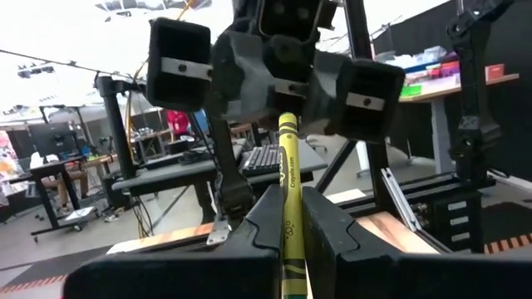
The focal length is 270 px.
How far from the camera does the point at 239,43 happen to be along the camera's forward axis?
17.2cm

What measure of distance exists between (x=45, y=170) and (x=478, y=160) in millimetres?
4558

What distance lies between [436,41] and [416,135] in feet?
3.219

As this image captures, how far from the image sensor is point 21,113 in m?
4.451

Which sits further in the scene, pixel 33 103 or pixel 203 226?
pixel 33 103

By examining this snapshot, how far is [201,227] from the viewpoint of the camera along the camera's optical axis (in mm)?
783

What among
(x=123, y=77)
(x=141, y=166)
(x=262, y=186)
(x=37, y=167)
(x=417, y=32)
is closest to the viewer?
(x=262, y=186)

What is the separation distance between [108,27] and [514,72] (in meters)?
4.663

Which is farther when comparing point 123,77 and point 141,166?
point 141,166

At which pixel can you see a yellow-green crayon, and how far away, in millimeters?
(287, 178), 102 millimeters

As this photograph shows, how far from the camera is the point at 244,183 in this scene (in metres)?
0.621

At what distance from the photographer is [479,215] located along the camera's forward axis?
642 mm

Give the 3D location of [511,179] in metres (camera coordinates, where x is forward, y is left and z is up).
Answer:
(2.099, -1.917, -0.220)

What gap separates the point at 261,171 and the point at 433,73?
1.991 meters

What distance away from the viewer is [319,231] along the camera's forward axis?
0.070 meters

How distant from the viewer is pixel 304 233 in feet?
0.293

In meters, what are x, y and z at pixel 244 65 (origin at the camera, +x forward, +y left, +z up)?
(0.167, 0.015, 0.053)

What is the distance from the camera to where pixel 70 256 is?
2.843 meters
